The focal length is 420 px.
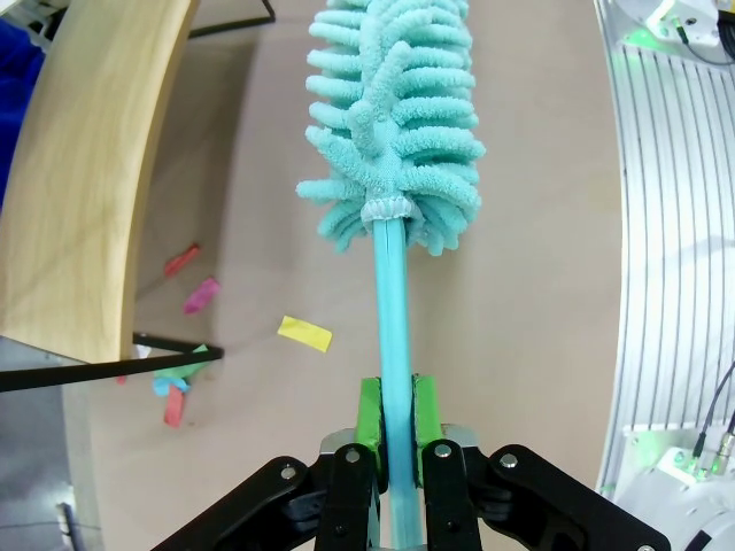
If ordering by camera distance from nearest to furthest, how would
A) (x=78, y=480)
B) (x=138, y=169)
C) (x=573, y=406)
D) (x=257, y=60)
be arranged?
(x=138, y=169), (x=573, y=406), (x=257, y=60), (x=78, y=480)

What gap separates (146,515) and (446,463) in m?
0.498

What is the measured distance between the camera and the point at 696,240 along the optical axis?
0.476 metres

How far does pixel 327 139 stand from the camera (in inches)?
5.03

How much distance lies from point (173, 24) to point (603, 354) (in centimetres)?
48.4

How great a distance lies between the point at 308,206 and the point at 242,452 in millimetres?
264

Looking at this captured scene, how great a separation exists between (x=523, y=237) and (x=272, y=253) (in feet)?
0.802

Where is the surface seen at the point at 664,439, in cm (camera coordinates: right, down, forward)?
(40.8, 21.7, 45.1)

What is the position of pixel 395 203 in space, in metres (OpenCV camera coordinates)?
(0.007, -0.024, 0.123)

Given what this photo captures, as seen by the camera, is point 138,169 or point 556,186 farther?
point 556,186

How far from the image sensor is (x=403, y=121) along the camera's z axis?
12.7cm

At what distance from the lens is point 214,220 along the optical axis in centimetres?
42.2

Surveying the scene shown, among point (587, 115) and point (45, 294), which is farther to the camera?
point (587, 115)

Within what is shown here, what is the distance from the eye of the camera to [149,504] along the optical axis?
410mm

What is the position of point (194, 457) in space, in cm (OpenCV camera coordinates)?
(-19.5, 19.2, 40.5)

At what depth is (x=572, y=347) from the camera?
0.362 meters

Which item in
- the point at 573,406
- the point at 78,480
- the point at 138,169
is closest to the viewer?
the point at 138,169

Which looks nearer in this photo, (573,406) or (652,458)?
(573,406)

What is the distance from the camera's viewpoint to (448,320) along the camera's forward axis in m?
0.380

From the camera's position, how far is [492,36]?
15.57 inches

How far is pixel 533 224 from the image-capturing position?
0.376m

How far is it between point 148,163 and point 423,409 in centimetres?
26.1

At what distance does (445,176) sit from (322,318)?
0.289m
